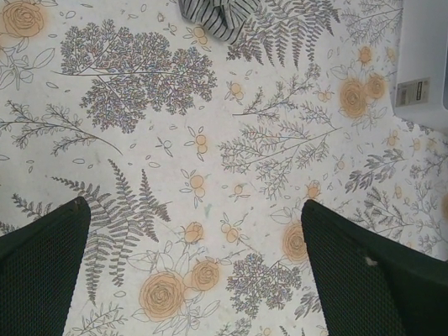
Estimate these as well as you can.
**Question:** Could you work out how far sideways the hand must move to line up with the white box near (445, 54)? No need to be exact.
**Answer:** Seen from the wrist camera, the white box near (445, 54) is offset from the fingertips by 26 cm right.

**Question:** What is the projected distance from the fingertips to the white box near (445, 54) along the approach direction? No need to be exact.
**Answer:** The forward distance from the fingertips along the tool axis to the white box near (445, 54) is 25 cm.

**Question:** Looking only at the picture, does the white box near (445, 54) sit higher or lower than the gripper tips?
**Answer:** The white box near (445, 54) is higher in the picture.

